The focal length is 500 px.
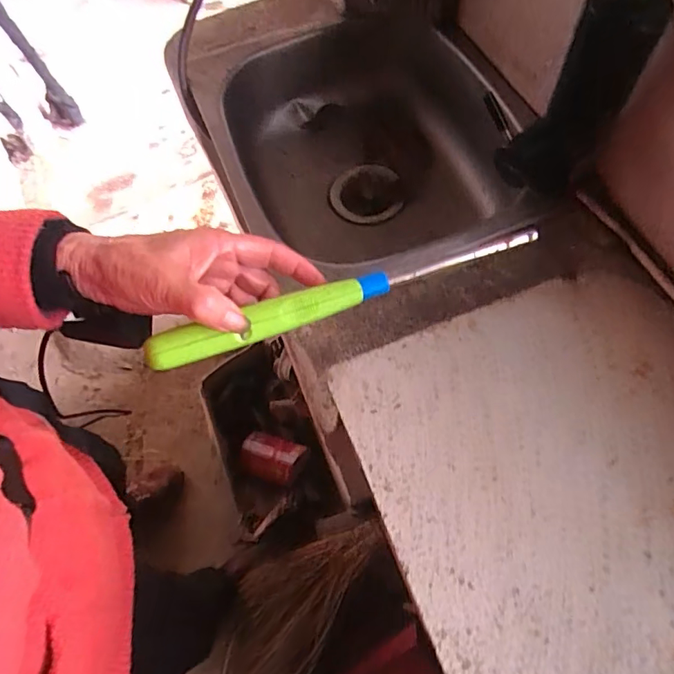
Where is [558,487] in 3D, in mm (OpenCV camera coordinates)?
(177, 119, 412)

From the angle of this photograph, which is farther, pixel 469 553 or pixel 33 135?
pixel 33 135

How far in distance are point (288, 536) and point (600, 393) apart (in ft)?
2.669

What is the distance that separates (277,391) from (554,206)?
0.771 metres

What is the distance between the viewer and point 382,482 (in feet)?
1.367

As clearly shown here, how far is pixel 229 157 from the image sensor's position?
0.627 meters

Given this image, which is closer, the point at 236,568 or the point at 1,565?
the point at 1,565

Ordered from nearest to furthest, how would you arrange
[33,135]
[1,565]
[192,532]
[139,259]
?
[1,565] → [139,259] → [192,532] → [33,135]

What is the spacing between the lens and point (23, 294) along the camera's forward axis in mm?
325

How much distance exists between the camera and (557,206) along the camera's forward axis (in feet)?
1.639

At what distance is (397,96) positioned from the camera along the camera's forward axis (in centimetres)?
70.8

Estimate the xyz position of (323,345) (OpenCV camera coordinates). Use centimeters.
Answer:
(-1.3, 0.7, 46.6)

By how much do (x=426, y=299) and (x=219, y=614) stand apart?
82.0 cm

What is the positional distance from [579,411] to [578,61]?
0.289m

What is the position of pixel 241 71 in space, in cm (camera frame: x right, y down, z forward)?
(-12.9, -36.0, 64.9)

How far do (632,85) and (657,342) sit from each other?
0.730ft

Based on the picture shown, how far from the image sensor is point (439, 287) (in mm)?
486

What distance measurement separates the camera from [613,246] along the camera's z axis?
0.482 meters

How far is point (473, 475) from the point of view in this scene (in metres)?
0.417

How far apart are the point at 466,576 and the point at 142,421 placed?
43.53 inches

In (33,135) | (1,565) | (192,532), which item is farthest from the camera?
(33,135)

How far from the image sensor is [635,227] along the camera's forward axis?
476 millimetres

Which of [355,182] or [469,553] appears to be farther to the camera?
[355,182]
